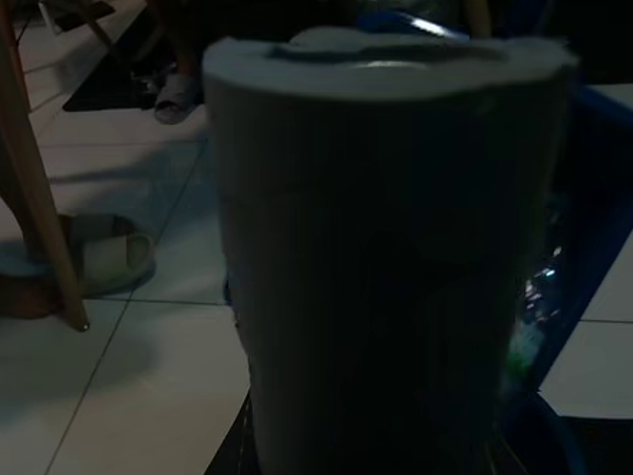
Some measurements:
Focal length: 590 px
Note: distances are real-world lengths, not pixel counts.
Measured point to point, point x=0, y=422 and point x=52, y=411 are 3.4 inches apart.
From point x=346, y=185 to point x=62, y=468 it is 37.3 inches.
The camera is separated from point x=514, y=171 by 2.6 inches.
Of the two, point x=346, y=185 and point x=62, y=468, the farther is point x=62, y=468.
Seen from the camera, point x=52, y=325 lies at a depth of 42.3 inches.
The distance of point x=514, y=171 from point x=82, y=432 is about 38.1 inches.
